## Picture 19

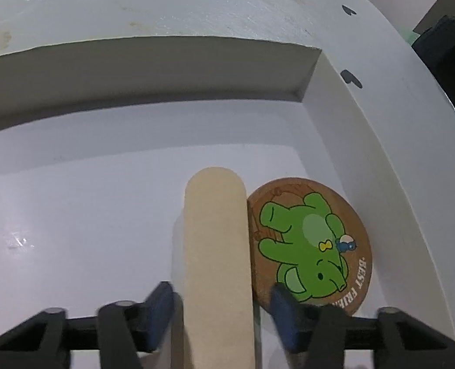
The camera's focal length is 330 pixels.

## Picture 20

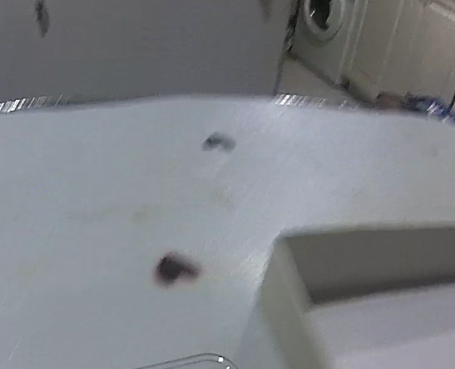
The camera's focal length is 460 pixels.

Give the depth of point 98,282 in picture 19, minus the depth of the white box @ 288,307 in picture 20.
-74 mm
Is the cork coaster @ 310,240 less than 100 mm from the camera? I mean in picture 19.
no
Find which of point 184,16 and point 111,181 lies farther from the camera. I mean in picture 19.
point 184,16
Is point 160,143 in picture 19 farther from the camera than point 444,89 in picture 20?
no
